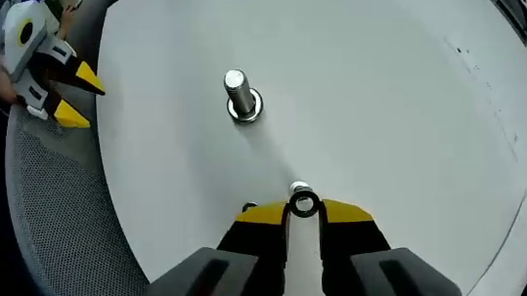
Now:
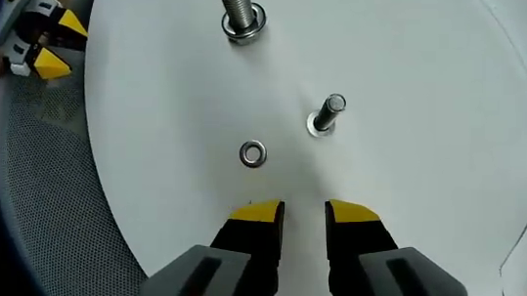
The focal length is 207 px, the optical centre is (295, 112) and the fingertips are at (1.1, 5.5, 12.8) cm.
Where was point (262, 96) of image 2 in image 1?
[259, 172]
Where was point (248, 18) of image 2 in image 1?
[249, 105]
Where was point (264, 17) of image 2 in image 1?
[261, 103]
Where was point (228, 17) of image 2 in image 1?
[232, 103]
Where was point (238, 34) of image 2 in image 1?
[240, 117]
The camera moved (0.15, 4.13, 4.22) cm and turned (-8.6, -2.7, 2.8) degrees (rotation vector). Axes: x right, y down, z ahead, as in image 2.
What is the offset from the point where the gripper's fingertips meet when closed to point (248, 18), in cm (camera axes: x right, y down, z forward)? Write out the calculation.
Same point in image 1: (249, 105)
Lens distortion: too large to triangulate
Depth by eye ≈ 14.1 cm
Right of the camera ≈ -3.5 cm
Down from the camera ≈ -7.1 cm
Offset = (right, down, depth) − fingertips = (-3.5, -7.1, 14.1) − (1.1, 5.5, 12.8) = (-4.6, -12.6, 1.3) cm
Would closing now pinch that exact spot? no
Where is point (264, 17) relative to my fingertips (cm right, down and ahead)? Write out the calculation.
Same point in image 1: (261, 103)
Lens distortion: too large to triangulate
Depth by eye ≈ 15.1 cm
Right of the camera ≈ -2.4 cm
Down from the camera ≈ -7.6 cm
Offset = (right, down, depth) − fingertips = (-2.4, -7.6, 15.1) − (1.1, 5.5, 12.8) = (-3.5, -13.1, 2.3) cm
Would closing now pinch that exact spot? no
